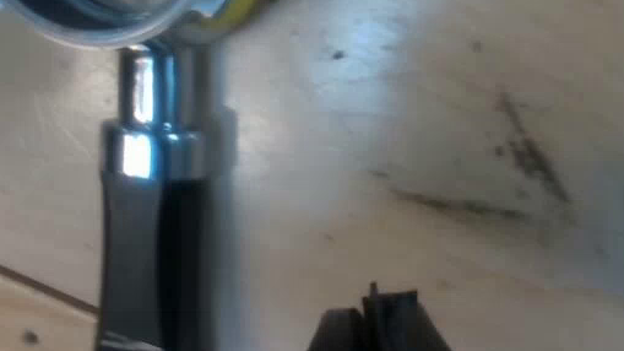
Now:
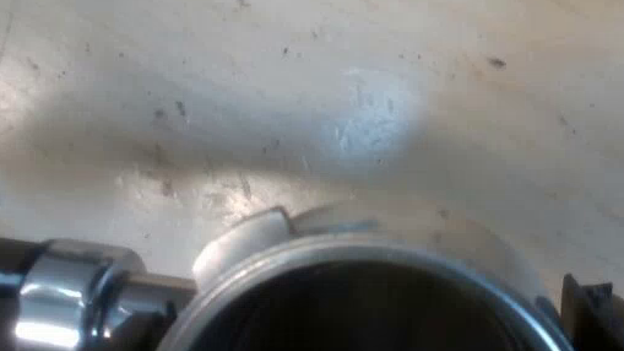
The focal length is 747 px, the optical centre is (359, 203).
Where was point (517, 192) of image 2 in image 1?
out of view
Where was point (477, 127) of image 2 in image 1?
out of view
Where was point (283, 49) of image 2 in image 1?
out of view
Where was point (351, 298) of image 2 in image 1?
out of view
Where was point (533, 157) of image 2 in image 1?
out of view
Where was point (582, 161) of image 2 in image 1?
out of view
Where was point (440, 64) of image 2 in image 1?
out of view
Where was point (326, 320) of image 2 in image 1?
out of view
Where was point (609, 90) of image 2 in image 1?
out of view
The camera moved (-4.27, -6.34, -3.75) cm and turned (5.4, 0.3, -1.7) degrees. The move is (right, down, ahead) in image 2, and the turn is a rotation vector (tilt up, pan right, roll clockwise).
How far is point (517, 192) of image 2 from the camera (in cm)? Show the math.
Same point in image 1: out of view, so can't triangulate
Depth by eye ≈ 22.2 cm
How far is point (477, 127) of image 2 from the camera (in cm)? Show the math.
Same point in image 1: out of view, so can't triangulate
Depth by eye ≈ 22.1 cm
